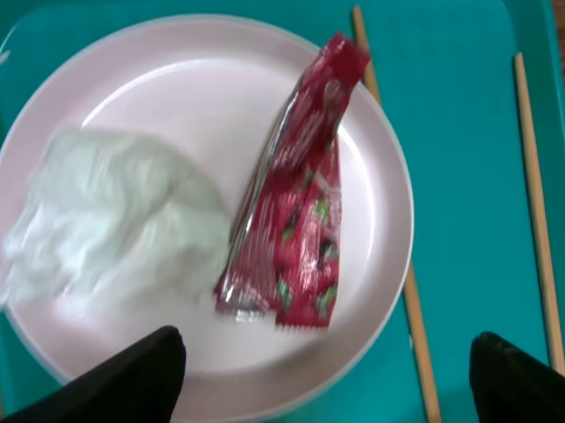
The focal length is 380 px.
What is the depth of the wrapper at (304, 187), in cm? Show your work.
Actual size ≈ 12.7 cm
Endpoints: (270, 312), (347, 39)
Size in pixels = sqrt((347 - 270)^2 + (312 - 39)^2) = 284 px
Depth = focal length * actual size / size in pixels = 380 * 12.7 / 284 = 17.0 cm
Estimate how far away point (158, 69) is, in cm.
17.9
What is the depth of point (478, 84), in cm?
22.3
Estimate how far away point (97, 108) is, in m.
0.173
